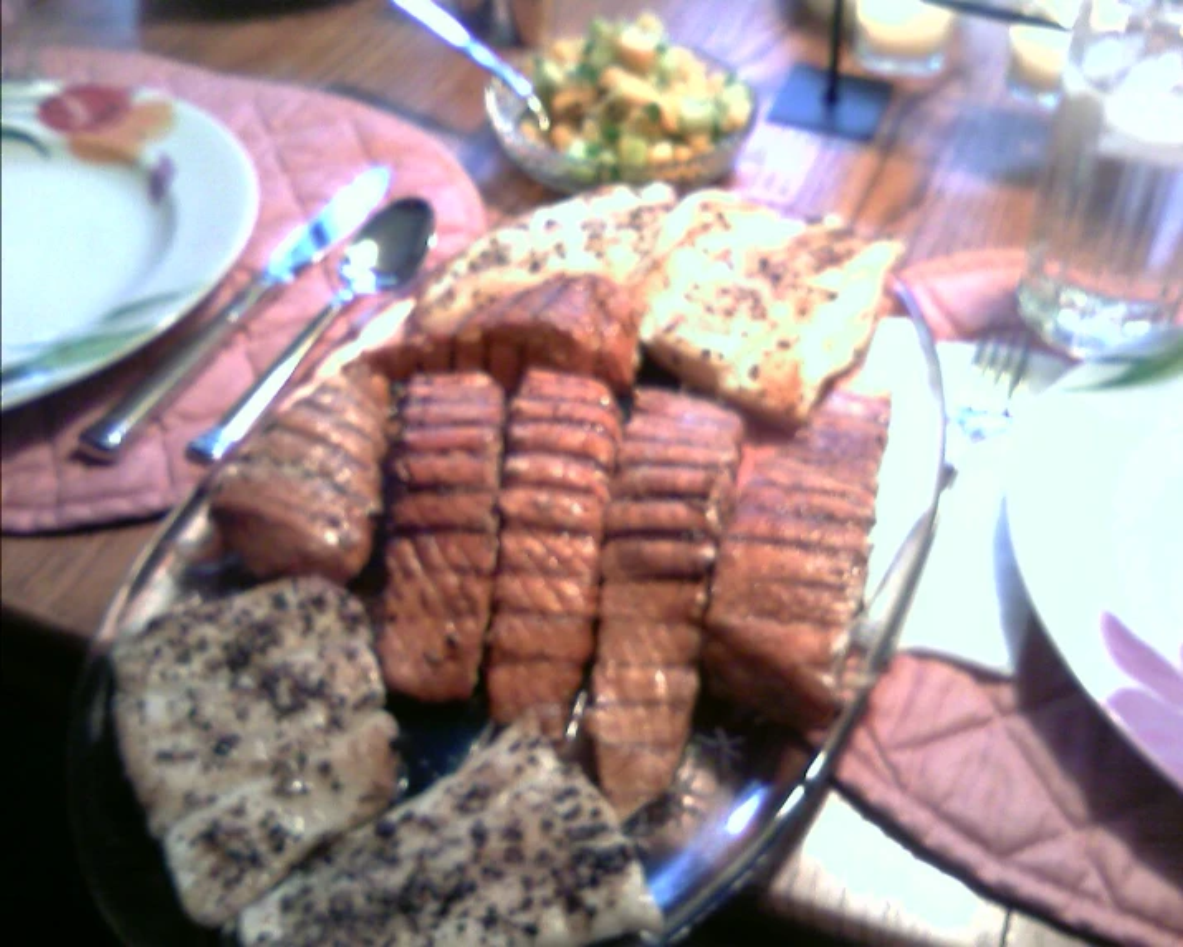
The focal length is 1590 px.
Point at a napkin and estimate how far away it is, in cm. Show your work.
Position in the image: (973, 533)
Edge pixels: (963, 659), (973, 345)
Size in the image = √((973 − 963)² + (659 − 345)²) = 314 px
True size ≈ 11.6 cm
Distance from the camera = focal length × true size ÷ size in the image = 1590 × 11.6 ÷ 314 = 58.7 cm
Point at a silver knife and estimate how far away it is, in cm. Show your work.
Position in the image: (237, 310)
Edge pixels: (81, 452), (386, 168)
Size in the image = √((386 − 81)² + (452 − 168)²) = 417 px
True size ≈ 19.2 cm
Distance from the camera = focal length × true size ÷ size in the image = 1590 × 19.2 ÷ 417 = 73.2 cm
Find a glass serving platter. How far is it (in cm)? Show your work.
Position in the image: (670, 835)
Edge pixels: (75, 808), (895, 629)
Size in the image = √((895 − 75)² + (808 − 629)²) = 839 px
True size ≈ 27.9 cm
Distance from the camera = focal length × true size ÷ size in the image = 1590 × 27.9 ÷ 839 = 52.9 cm
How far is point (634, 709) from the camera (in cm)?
53.1
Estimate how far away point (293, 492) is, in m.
0.579
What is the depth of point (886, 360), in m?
0.634
